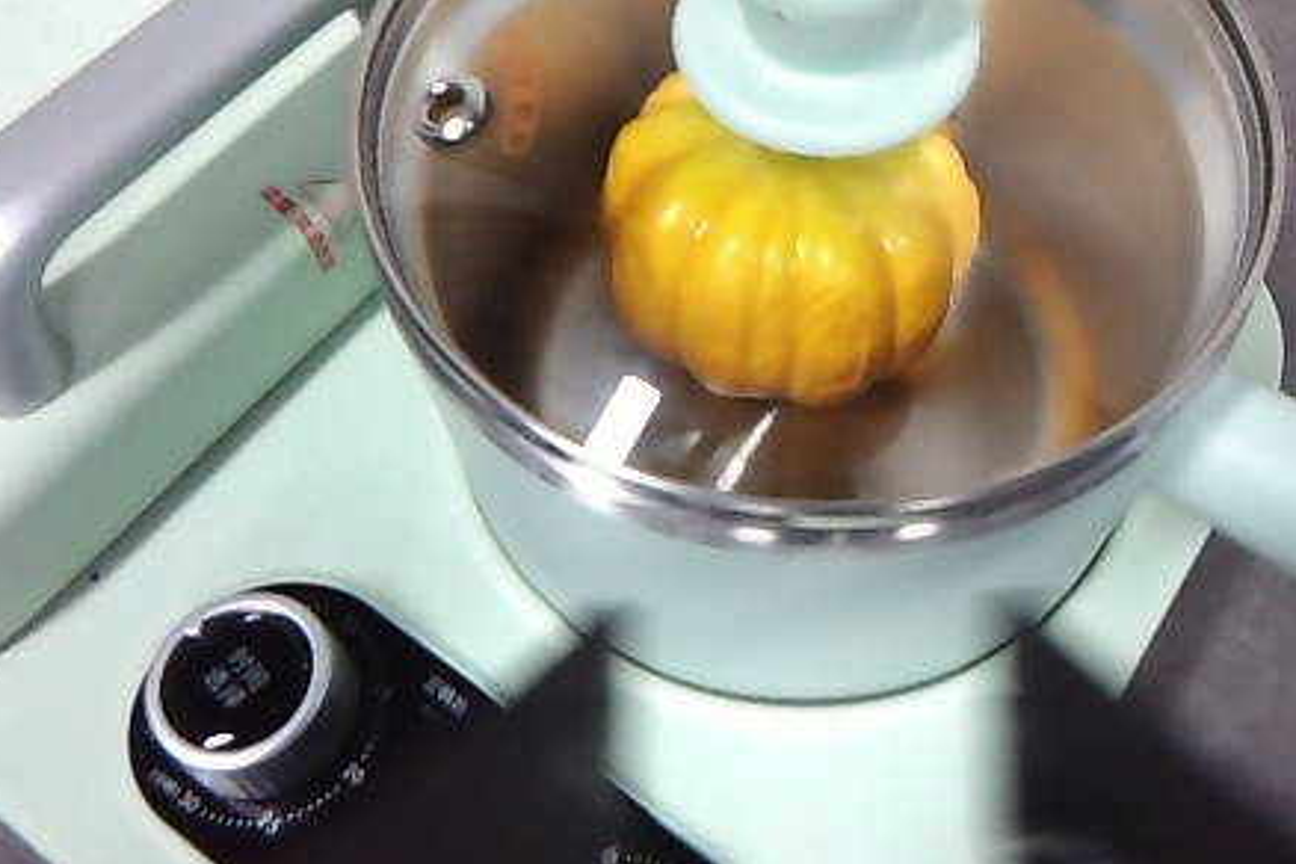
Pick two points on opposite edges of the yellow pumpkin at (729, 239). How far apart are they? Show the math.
Actual size: about 7.6 cm
Endpoints: (604, 214), (958, 286)
Size in pixels = sqrt((958 - 604)^2 + (286 - 214)^2) = 361 px
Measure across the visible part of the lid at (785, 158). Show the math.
Actual size: about 15.2 cm
Endpoints: (359, 158), (1276, 158)
Size in pixels = 1276 - 359 = 917 px
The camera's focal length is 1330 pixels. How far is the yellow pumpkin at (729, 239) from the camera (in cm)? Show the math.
Depth = focal length * actual size / size in pixels = 1330 * 7.6 / 361 = 28.0 cm
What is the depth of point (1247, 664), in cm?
33.1
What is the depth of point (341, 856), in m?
0.080
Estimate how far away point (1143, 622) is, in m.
0.278
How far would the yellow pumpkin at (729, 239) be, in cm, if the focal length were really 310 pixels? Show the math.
Depth = focal length * actual size / size in pixels = 310 * 7.6 / 361 = 6.5 cm
